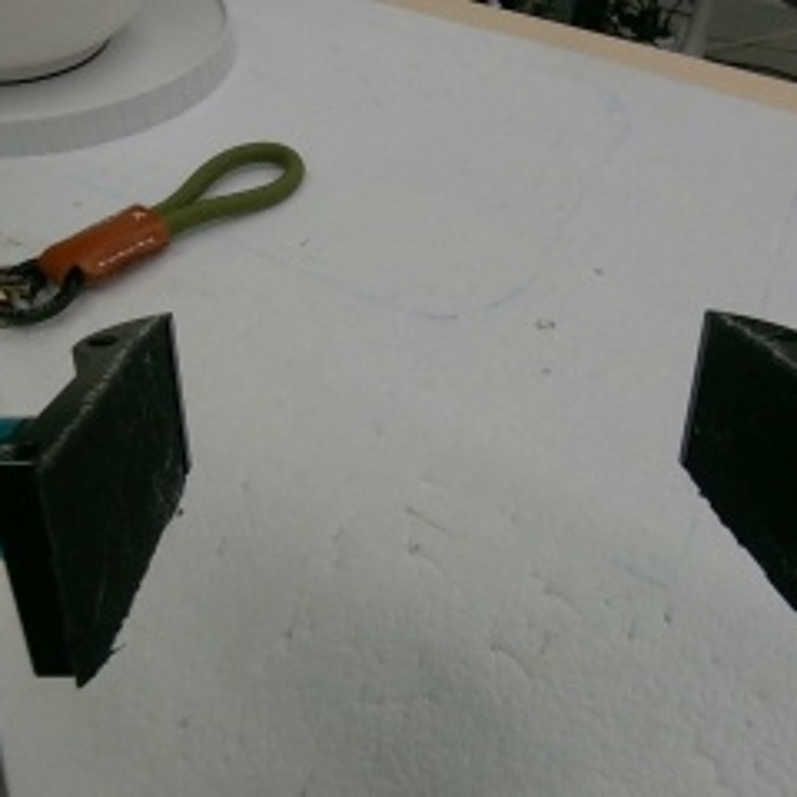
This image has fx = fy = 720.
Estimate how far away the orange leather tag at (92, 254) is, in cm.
22.9
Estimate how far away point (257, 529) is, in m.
0.18
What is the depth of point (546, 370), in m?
0.21
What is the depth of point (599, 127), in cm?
29.9
